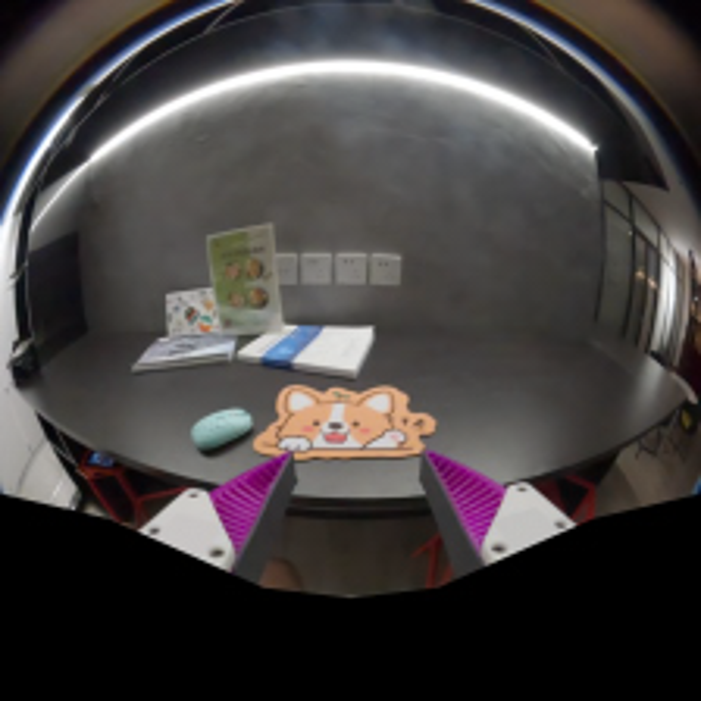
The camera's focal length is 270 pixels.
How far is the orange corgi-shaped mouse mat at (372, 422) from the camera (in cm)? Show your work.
Real size ≈ 26.5 cm
Endpoints: (273, 422), (433, 422)
Apparent size = 433 - 273 = 160 px
Distance from the camera = focal length · real size / apparent size = 270 · 26.5 / 160 = 44.7 cm
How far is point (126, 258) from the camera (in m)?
0.75
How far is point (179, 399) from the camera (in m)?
0.48
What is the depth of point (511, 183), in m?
0.66
